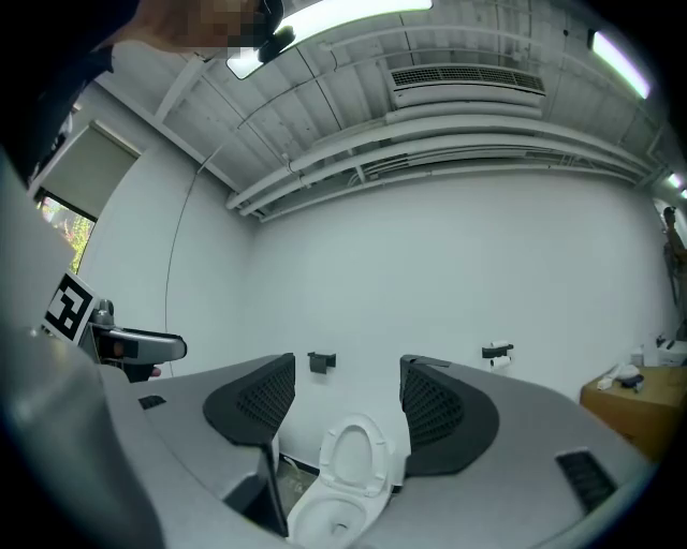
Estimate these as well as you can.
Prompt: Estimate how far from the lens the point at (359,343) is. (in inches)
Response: 41.0in

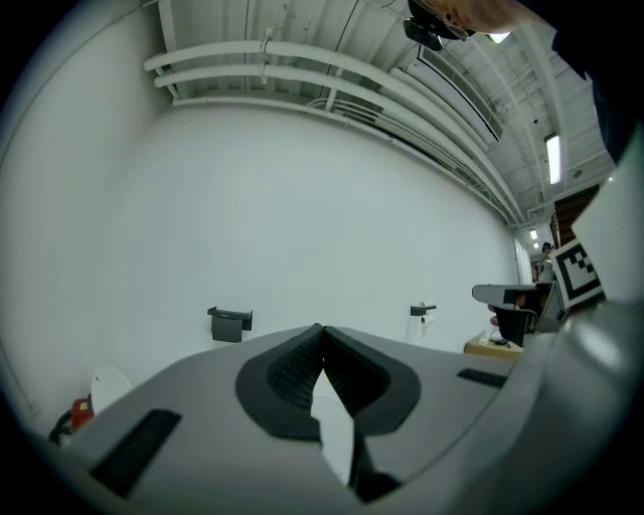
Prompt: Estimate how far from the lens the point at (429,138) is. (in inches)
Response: 41.5in

